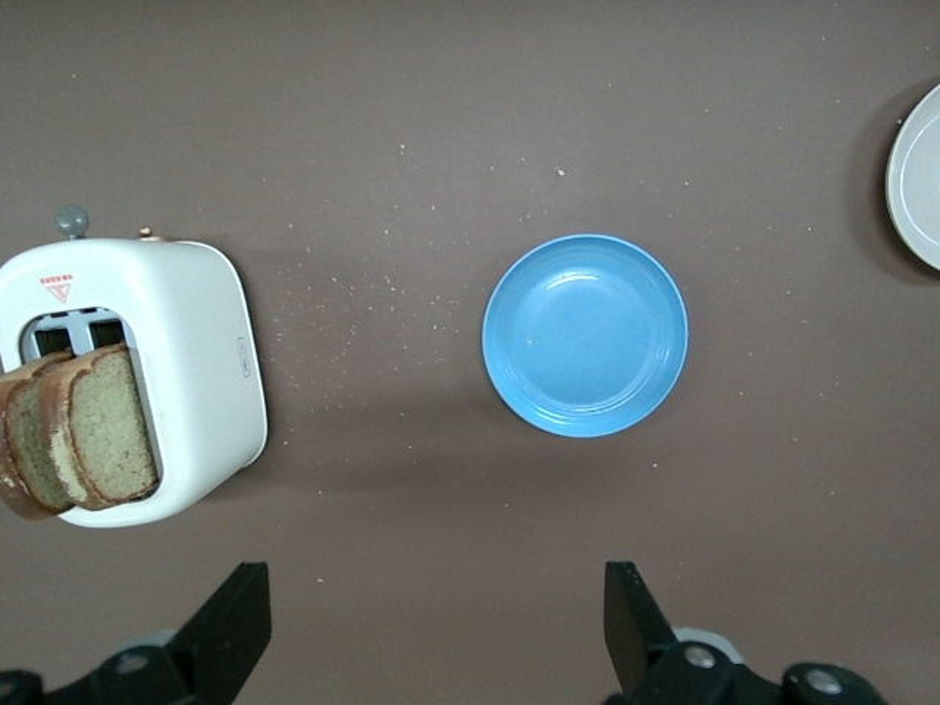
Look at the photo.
**In a left-right flipped copy of this image, is the toaster to the left or right of the gripper?
A. left
B. right**
B.

**Tapping the toaster on its right edge sends it which way, toward the centre or away from the centre of the image?
A. away from the centre
B. toward the centre**
A.

